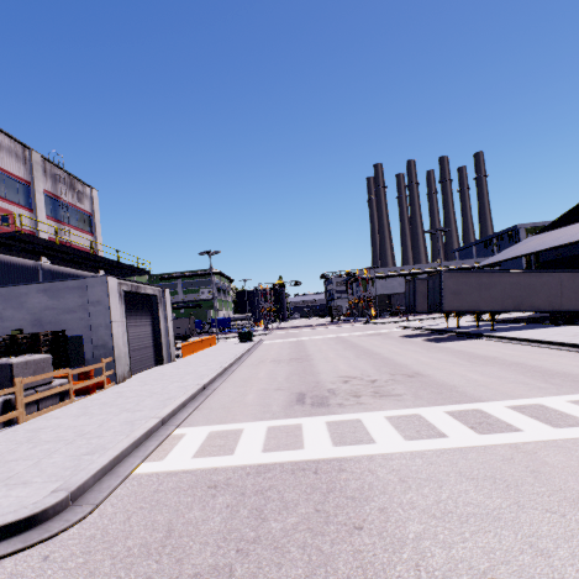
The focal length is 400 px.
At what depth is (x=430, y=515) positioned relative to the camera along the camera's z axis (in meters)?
4.81

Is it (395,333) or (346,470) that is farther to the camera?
(395,333)

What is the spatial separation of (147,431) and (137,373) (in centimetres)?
1272

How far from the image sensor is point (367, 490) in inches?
220

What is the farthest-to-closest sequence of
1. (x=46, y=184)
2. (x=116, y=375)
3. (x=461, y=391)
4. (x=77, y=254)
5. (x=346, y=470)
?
(x=46, y=184), (x=77, y=254), (x=116, y=375), (x=461, y=391), (x=346, y=470)

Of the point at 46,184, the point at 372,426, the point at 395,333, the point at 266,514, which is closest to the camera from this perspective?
the point at 266,514

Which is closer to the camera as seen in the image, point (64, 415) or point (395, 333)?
point (64, 415)

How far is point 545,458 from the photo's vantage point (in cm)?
623

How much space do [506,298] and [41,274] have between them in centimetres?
3082

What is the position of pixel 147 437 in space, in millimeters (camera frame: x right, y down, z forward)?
(-3328, 3491, 8888)

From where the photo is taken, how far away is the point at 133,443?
8.13m

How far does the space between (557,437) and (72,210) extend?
33477 mm

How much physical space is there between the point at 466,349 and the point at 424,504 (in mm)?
16702

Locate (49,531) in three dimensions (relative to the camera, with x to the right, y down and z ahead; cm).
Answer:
(-320, 325, 496)

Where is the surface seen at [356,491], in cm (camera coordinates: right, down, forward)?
(95, 295, 558)

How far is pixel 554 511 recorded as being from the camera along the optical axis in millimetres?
4687

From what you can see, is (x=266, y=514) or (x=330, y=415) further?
(x=330, y=415)

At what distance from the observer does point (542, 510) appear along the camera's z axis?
474 centimetres

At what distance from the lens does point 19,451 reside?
8.11 metres

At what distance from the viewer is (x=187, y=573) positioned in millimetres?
3994

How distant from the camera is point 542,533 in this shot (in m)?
4.26

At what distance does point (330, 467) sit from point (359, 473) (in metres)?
0.56

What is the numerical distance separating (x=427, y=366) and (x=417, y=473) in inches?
427
